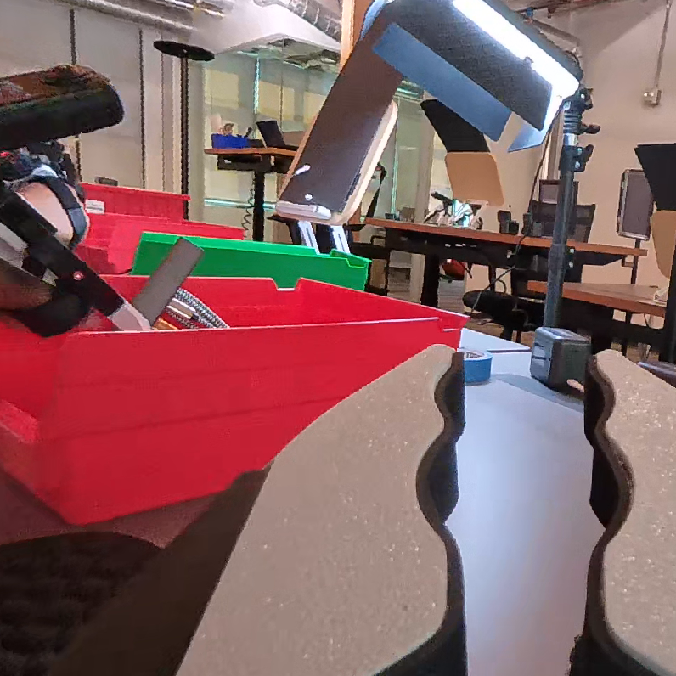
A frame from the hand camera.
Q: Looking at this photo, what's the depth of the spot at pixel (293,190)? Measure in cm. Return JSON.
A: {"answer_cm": 141.2}
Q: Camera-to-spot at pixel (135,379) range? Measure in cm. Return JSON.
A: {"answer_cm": 37.8}
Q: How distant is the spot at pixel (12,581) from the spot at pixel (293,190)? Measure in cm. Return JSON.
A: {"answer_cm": 117.2}
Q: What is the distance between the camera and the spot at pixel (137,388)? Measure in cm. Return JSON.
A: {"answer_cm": 38.1}
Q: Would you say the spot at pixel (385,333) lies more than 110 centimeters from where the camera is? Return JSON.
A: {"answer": false}
